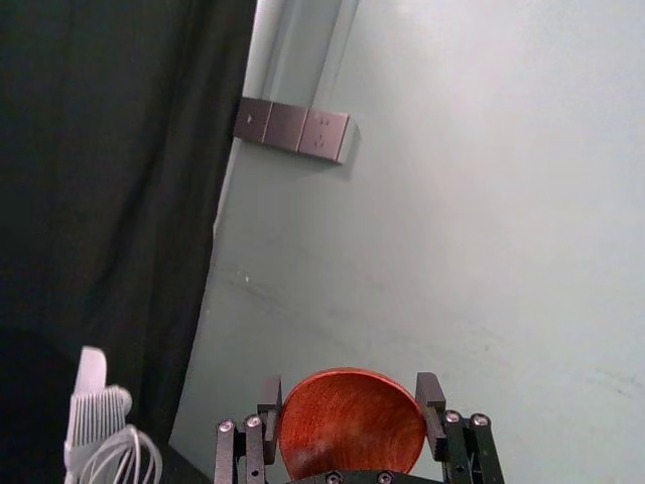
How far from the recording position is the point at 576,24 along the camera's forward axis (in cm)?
57.7

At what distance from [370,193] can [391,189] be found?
0.041m

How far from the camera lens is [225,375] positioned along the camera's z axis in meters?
0.893

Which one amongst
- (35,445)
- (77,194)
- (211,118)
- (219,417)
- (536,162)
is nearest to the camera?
(35,445)

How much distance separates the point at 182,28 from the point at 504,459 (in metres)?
0.945

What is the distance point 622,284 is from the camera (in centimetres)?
55.3

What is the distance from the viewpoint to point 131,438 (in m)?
0.242

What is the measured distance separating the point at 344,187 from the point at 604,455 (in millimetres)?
581

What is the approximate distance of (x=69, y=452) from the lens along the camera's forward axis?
0.799ft

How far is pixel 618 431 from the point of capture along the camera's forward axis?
0.555 m

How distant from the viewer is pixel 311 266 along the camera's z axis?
31.19 inches

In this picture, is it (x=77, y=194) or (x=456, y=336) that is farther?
(x=77, y=194)

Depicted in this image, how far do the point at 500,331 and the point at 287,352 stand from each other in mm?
410

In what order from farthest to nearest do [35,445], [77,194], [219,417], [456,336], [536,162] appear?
[219,417] > [77,194] > [456,336] > [536,162] > [35,445]

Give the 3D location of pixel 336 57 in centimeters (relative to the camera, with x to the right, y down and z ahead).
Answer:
(2.8, -36.0, 76.9)

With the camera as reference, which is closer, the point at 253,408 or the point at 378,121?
the point at 378,121

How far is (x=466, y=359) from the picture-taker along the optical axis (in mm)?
652

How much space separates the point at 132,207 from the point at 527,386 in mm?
786

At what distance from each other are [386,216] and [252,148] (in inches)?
13.60

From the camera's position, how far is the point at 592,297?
0.569 metres

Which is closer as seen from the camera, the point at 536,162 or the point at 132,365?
the point at 536,162

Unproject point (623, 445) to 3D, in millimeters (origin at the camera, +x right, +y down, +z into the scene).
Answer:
(422, 283, 552)

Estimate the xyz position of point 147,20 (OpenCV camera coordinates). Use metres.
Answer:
(-0.315, -0.402, 0.711)
